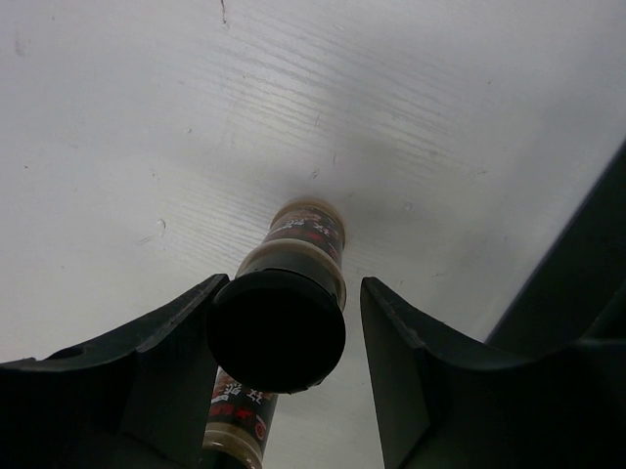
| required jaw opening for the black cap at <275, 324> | 3.9 cm |
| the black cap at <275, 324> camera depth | 10.7 cm |
